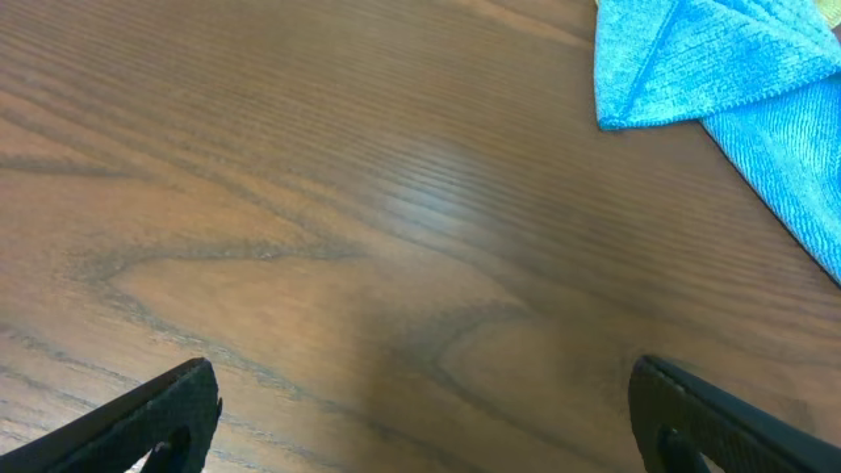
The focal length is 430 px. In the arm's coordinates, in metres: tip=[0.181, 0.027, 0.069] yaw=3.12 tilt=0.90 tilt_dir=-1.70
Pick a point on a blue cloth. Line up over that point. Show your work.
Blue cloth: at (728, 63)
Going straight down, the gripper lands at: (388, 416)
Error right in the image ≈ 0.188 m
Error up in the image ≈ 0.187 m
Image right, in the arm's axes = (cos(yaw), sin(yaw)) = (cos(3.12), sin(3.12)) = (-1.000, 0.022)
Image up, in the arm's axes = (-sin(yaw), cos(yaw)) = (-0.022, -1.000)
Move = error right × image right + error up × image up = 0.188 × (-1.000, 0.022) + 0.187 × (-0.022, -1.000) = (-0.192, -0.183) m
Goal = tip + move = (0.181, 0.027) + (-0.192, -0.183) = (-0.011, -0.156) m
Distance to move = √((-0.192)² + (-0.183)²) = 0.265 m
Lined up before the move (within 0.02 m)? 0.265 ≥ 0.02, so no
